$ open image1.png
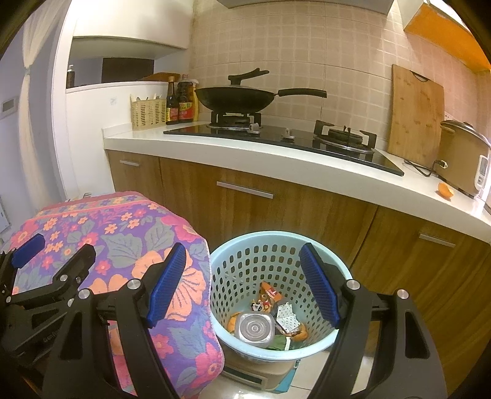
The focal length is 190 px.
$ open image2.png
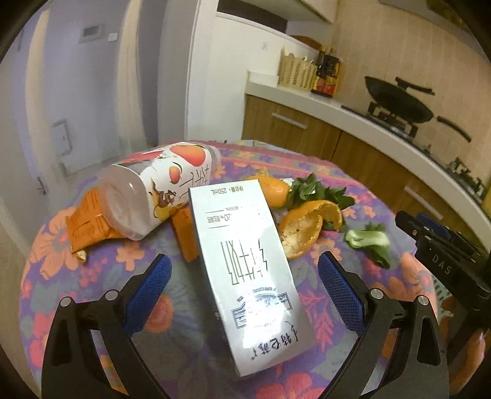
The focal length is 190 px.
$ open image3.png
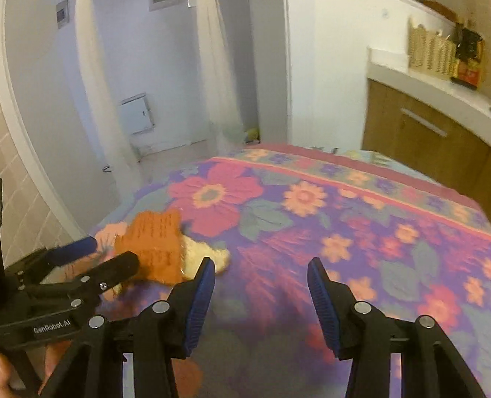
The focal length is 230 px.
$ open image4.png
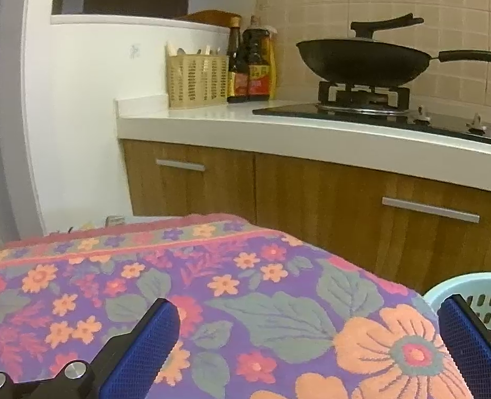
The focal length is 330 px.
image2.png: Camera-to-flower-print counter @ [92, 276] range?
13.2 centimetres.
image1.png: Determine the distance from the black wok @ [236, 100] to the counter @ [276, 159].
35.0 centimetres.
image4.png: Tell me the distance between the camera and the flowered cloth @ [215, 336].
23.0 centimetres.
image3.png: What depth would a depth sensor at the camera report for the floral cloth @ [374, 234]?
19.8 centimetres.
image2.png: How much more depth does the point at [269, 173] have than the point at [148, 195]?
17.6 centimetres.
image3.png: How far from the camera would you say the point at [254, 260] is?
20.3 centimetres.
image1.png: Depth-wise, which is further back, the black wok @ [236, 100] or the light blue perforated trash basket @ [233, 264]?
The black wok.
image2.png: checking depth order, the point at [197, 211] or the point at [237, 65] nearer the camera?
The point at [197, 211].
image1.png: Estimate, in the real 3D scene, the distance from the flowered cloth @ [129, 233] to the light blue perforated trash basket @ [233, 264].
21.9 centimetres.
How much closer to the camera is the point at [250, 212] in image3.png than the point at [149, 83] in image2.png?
39.5 centimetres.
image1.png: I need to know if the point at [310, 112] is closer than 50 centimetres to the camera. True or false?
False.
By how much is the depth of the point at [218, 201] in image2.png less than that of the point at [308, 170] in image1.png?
21.3 centimetres.
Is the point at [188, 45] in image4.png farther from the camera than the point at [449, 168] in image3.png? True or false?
True.
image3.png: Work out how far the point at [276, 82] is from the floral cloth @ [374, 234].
52.3 centimetres.
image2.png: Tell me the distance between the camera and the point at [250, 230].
12.5 centimetres.
